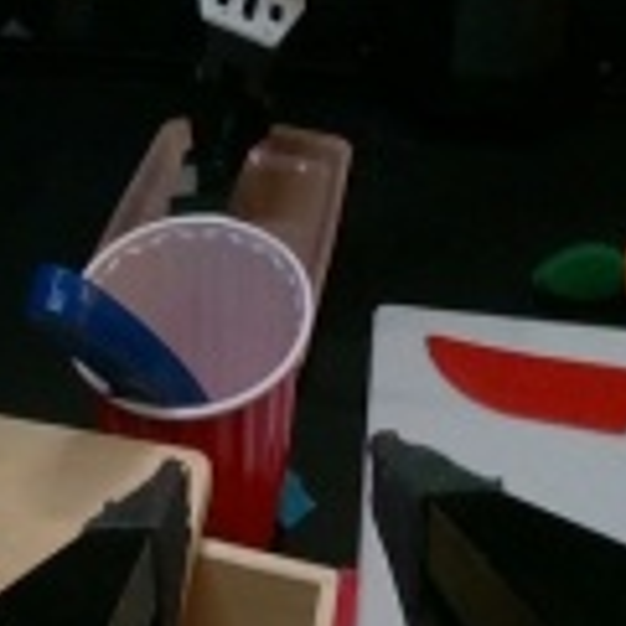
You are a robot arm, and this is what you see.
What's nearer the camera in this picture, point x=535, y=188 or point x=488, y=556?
point x=488, y=556
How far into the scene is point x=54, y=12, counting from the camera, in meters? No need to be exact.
0.76
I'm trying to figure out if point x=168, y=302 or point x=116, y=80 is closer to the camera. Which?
point x=168, y=302
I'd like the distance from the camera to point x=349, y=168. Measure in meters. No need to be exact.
0.56
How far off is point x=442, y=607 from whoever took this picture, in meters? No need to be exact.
0.12
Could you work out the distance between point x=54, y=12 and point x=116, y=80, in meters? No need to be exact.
0.14
